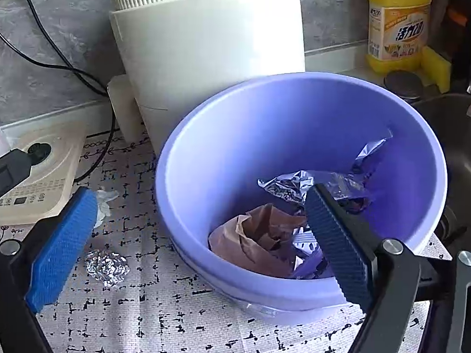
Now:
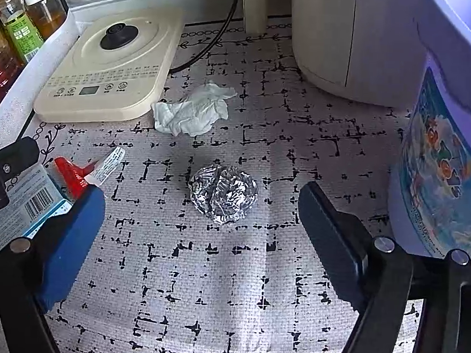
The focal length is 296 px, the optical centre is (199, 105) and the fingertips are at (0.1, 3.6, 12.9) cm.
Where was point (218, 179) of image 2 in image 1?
[107, 257]
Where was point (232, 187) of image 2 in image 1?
[116, 262]
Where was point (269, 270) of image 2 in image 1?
[141, 313]
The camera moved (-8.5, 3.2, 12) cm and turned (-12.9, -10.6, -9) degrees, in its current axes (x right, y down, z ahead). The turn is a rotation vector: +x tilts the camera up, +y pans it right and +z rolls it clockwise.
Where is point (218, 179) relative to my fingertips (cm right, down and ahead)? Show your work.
Same point in image 1: (107, 257)
Lens distortion: too large to triangulate
Depth by eye ≈ 19.8 cm
Right of the camera = (x - centre x) × depth / focal length = (218 - 199) × 19.8 / 296 = 1.3 cm
Down from the camera = (y - centre y) × depth / focal length = (179 - 105) × 19.8 / 296 = 5.0 cm
Offset = (right, down, depth) - fingertips = (1.3, 5.0, 19.8) - (0.1, 3.6, 12.9) = (1.2, 1.4, 6.9) cm
Is that point where the fingertips would close? no
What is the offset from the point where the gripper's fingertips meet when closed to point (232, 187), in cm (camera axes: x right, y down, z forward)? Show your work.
Same point in image 1: (116, 262)
Lens distortion: too large to triangulate
Depth by eye ≈ 19.0 cm
Right of the camera ≈ 2.2 cm
Down from the camera ≈ 5.4 cm
Offset = (right, down, depth) - fingertips = (2.2, 5.4, 19.0) - (0.1, 3.6, 12.9) = (2.1, 1.8, 6.1) cm
Is that point where the fingertips would close? no
